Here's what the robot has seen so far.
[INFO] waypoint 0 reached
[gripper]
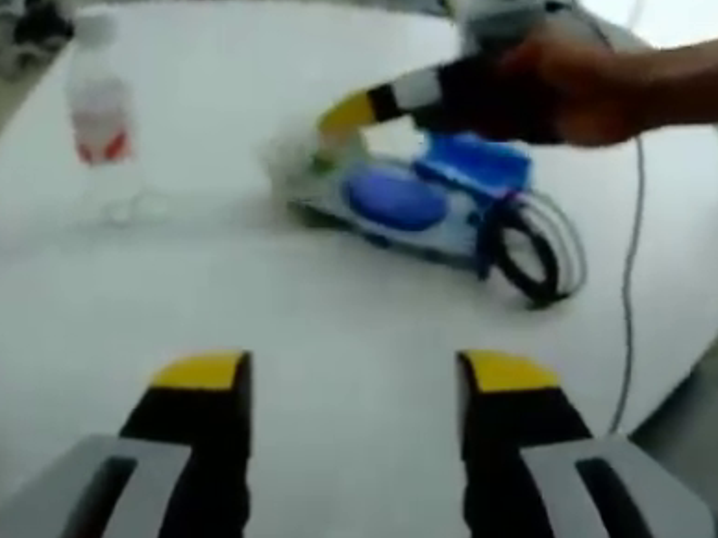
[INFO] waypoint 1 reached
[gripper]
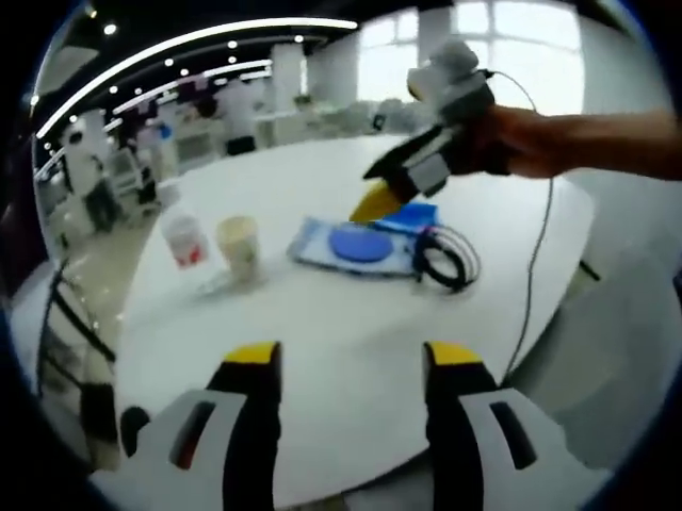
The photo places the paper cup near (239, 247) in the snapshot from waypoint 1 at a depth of 27.7 cm.
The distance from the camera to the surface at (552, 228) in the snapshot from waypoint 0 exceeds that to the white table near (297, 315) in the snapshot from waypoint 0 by 13.2 cm.
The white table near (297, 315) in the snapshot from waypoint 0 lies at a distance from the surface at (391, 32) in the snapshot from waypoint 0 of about 84.8 cm.
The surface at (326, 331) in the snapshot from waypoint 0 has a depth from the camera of 27.5 cm.
